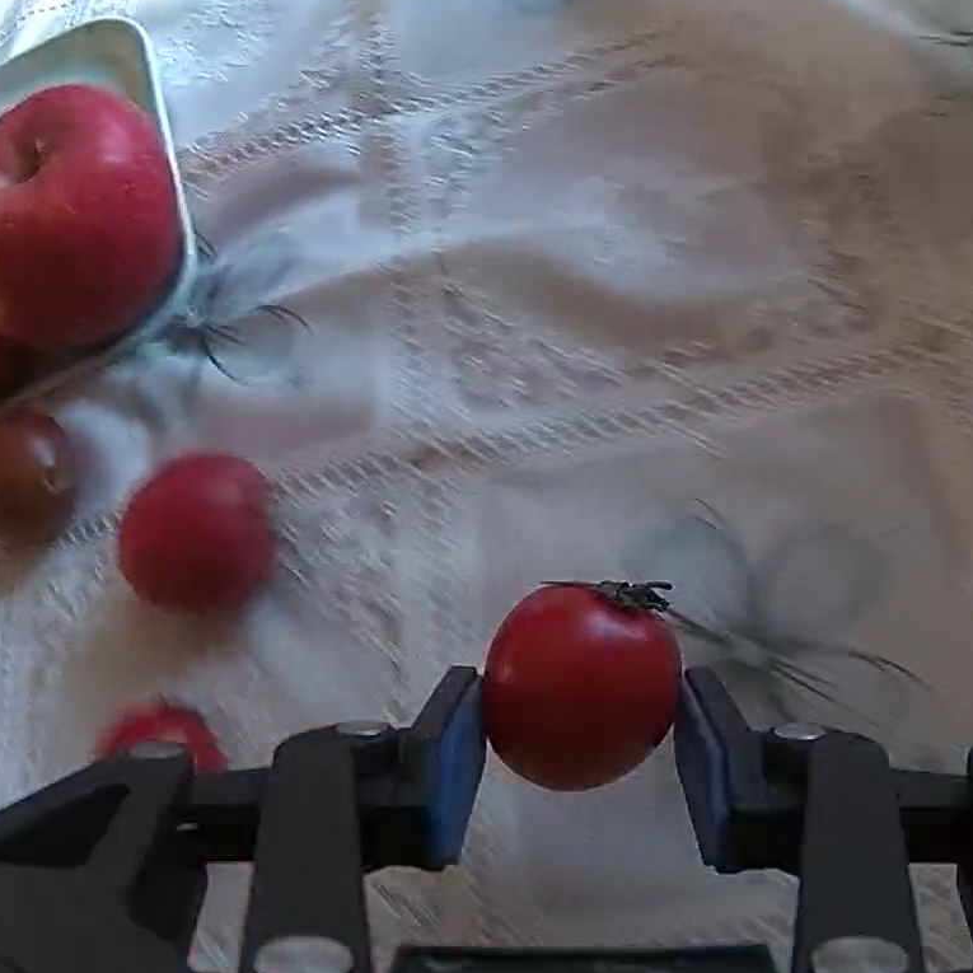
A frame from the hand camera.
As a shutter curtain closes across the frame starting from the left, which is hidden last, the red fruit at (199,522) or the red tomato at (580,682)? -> the red tomato
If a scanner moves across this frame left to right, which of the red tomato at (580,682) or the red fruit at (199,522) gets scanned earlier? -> the red fruit
